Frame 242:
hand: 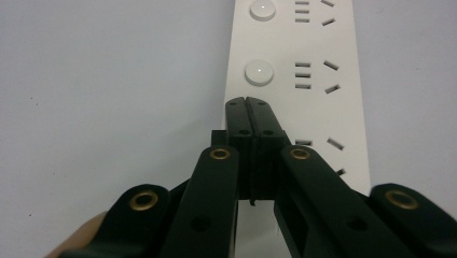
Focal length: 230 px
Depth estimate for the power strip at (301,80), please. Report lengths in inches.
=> 4.8
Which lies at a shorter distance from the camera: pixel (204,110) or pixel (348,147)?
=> pixel (348,147)
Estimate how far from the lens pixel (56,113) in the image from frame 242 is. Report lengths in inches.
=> 6.3
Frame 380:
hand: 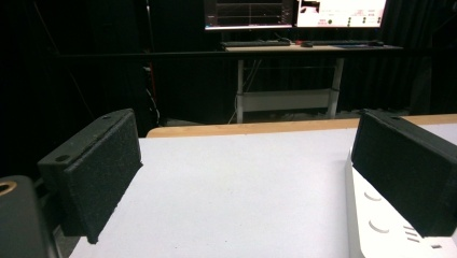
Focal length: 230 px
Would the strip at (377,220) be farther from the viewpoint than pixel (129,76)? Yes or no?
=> no
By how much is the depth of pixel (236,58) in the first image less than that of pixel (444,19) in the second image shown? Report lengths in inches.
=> 77.3
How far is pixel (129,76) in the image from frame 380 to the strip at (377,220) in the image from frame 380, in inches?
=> 57.7
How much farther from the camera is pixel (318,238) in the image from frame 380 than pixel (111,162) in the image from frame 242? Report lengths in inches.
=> 3.1
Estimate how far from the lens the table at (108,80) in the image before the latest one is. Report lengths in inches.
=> 6.5
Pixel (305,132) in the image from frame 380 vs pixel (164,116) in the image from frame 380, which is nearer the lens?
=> pixel (305,132) in the image from frame 380
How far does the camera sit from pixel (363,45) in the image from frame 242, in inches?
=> 6.4
